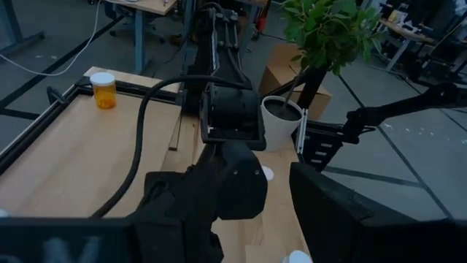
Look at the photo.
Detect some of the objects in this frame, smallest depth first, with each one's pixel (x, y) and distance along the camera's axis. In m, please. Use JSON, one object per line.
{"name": "orange pill bottle", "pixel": [103, 83], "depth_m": 0.472}
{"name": "white round lid", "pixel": [103, 78], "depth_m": 0.480}
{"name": "potted green plant", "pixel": [328, 35], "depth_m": 0.526}
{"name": "cardboard box", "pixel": [279, 71], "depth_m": 2.636}

